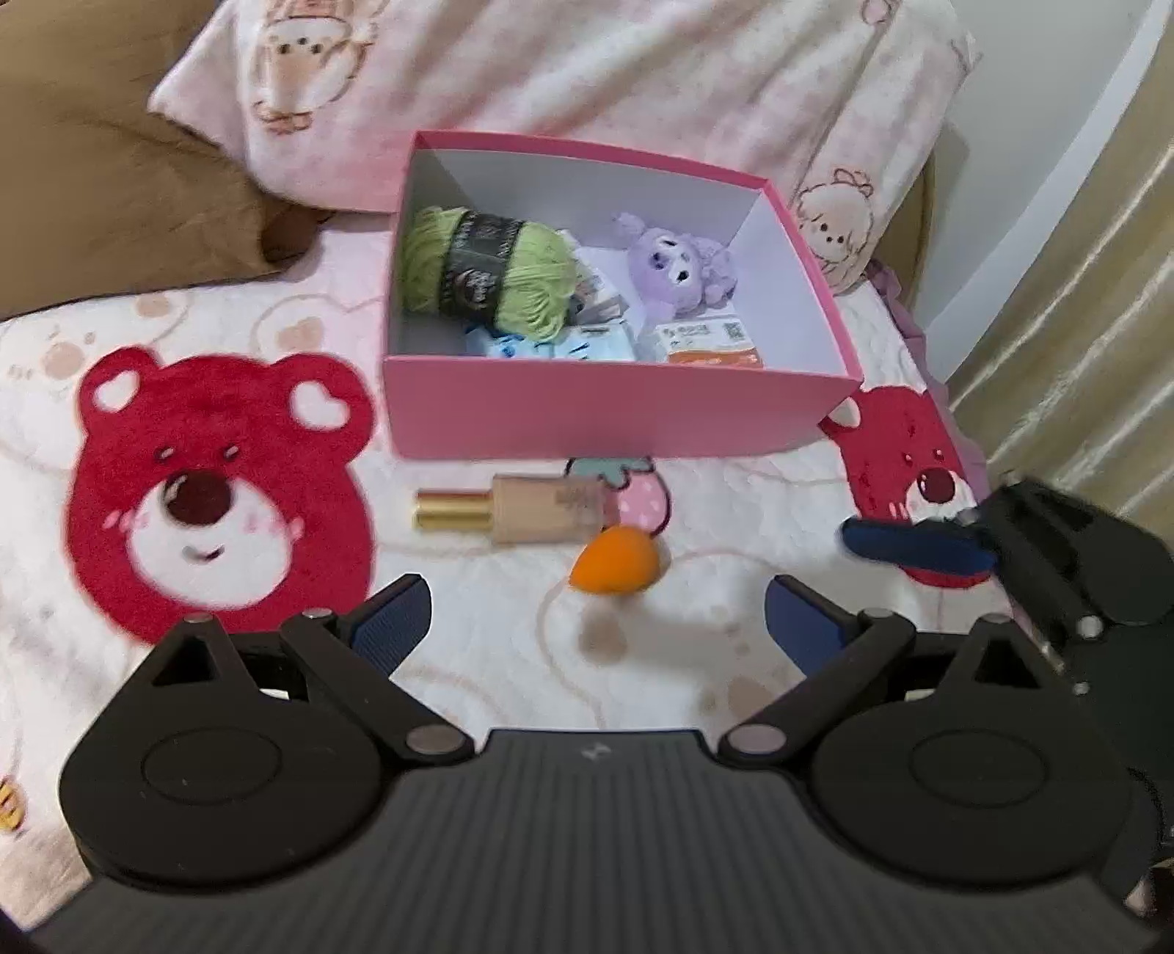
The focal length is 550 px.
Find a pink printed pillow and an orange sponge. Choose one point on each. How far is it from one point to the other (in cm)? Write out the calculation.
Pink printed pillow: pixel (587, 81), depth ≈ 33.8 cm
Orange sponge: pixel (614, 561), depth ≈ 30.5 cm
Difference across the image ≈ 33.6 cm
Depth difference = 33.8 - 30.5 = 3.3 cm
Straight-line distance = sqrt(difference across the image^2 + depth difference^2) = sqrt(33.6^2 + 3.3^2) = 33.8 cm
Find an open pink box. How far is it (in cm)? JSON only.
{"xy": [624, 434], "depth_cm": 33.5}
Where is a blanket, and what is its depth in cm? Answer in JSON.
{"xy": [221, 500], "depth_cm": 27.6}
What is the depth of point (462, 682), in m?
0.272
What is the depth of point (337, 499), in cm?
30.2
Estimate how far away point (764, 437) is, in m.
0.365
